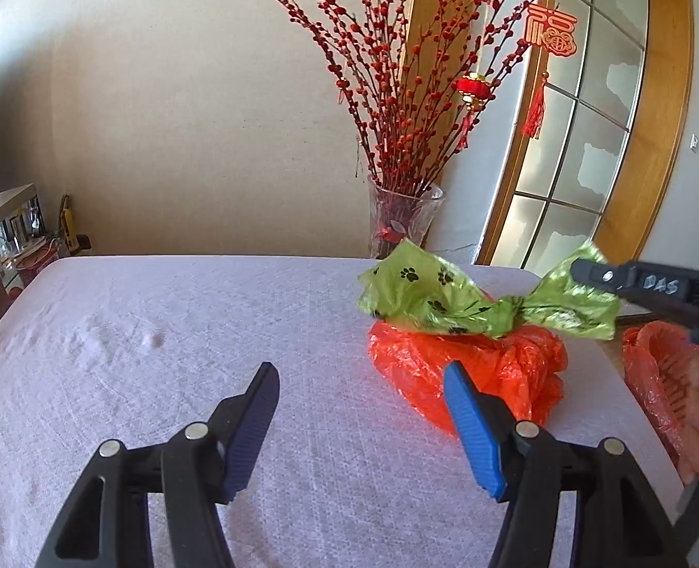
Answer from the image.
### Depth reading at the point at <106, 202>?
Approx. 74.7 cm.

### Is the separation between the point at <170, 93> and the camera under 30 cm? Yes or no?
No.

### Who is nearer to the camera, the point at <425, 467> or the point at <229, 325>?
The point at <425, 467>.

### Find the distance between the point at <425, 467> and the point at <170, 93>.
Approx. 90.8 cm.

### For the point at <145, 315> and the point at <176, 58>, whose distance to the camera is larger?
The point at <176, 58>.

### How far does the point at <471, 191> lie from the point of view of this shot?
Approx. 88.5 cm.

